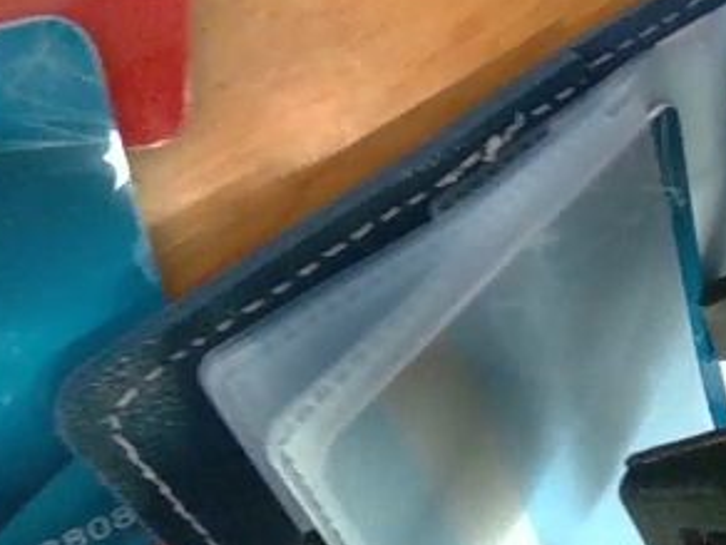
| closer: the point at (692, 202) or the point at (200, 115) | The point at (200, 115). |
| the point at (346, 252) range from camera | 91 millimeters. |
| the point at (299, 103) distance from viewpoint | 85 millimeters. |
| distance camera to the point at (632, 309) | 109 millimeters. |
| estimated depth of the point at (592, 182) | 98 millimeters. |
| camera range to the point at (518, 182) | 94 millimeters. |
